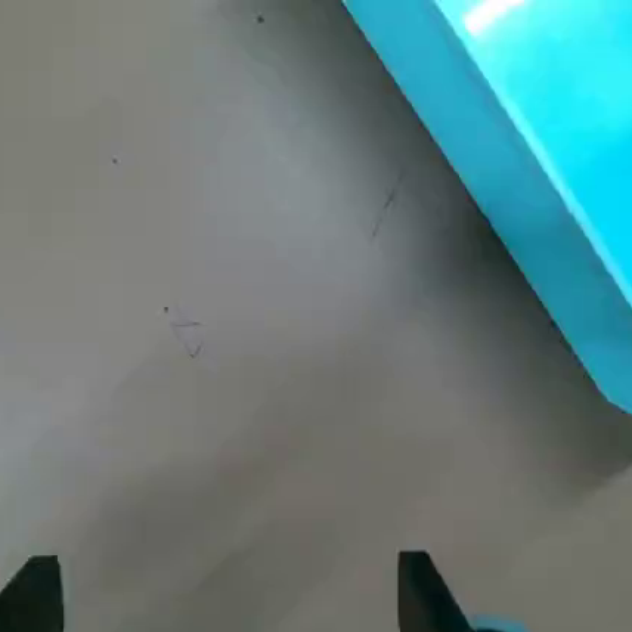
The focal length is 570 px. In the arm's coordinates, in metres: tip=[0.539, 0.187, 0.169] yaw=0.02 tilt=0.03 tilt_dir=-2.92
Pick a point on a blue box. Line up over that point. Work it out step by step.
Blue box: pixel (560, 223)
Where the gripper would land: (261, 419)
Error right in the picture ≈ 0.119 m
Error up in the picture ≈ 0.097 m
Picture right, in the arm's axes = (cos(yaw), sin(yaw)) = (cos(0.02), sin(0.02)) = (1.000, 0.020)
Picture up, in the arm's axes = (-sin(yaw), cos(yaw)) = (-0.020, 1.000)
Move = error right × picture right + error up × picture up = 0.119 × (1.000, 0.020) + 0.097 × (-0.020, 1.000) = (0.117, 0.099) m
Goal = tip + move = (0.539, 0.187) + (0.117, 0.099) = (0.656, 0.286) m
Distance to move = √(0.117² + 0.099²) = 0.153 m
Already lined up (within 0.02 m)? 0.153 ≥ 0.02, so no
